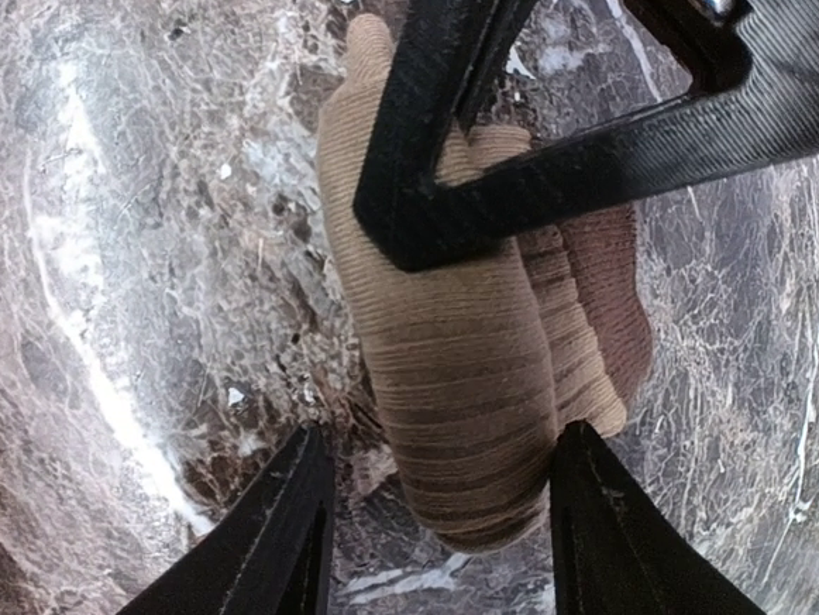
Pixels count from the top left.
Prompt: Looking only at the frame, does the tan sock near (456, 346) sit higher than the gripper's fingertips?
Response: yes

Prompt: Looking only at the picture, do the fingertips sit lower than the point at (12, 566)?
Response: no

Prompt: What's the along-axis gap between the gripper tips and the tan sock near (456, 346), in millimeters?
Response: 12mm

